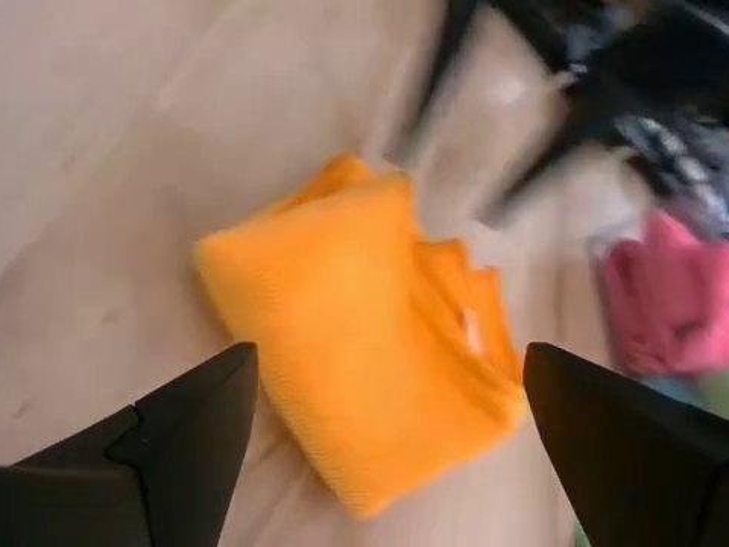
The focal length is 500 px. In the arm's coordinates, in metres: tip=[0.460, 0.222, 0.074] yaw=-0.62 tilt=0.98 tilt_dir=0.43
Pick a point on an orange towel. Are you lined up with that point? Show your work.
Orange towel: pixel (359, 301)
Spot straight below the gripper: (233, 414)
Error right in the picture: about 0.030 m
Error up in the picture: about 0.040 m
Picture right, in the arm's axes = (cos(yaw), sin(yaw)) = (cos(-0.62), sin(-0.62)) = (0.814, -0.581)
Picture up, in the arm's axes = (-sin(yaw), cos(yaw)) = (0.581, 0.814)
Move = error right * picture right + error up * picture up = 0.030 * (0.814, -0.581) + 0.040 * (0.581, 0.814) = (0.048, 0.015) m
New position = tip + move = (0.460, 0.222) + (0.048, 0.015) = (0.508, 0.237) m
Length of the move = sqrt(0.048^2 + 0.015^2) = 0.050 m
Lined up (within 0.02 m)? 0.050 >= 0.02, so no
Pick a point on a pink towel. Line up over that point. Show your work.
Pink towel: pixel (699, 324)
Spot straight below the gripper: (233, 414)
Error right in the picture: about 0.283 m
Error up in the picture: about 0.077 m
Picture right, in the arm's axes = (cos(yaw), sin(yaw)) = (cos(-0.62), sin(-0.62)) = (0.814, -0.581)
Picture up, in the arm's axes = (-sin(yaw), cos(yaw)) = (0.581, 0.814)
Move = error right * picture right + error up * picture up = 0.283 * (0.814, -0.581) + 0.077 * (0.581, 0.814) = (0.275, -0.102) m
New position = tip + move = (0.460, 0.222) + (0.275, -0.102) = (0.735, 0.120) m
Length of the move = sqrt(0.275^2 + (-0.102)^2) = 0.293 m
Lined up before the move (within 0.02 m)? 0.293 >= 0.02, so no
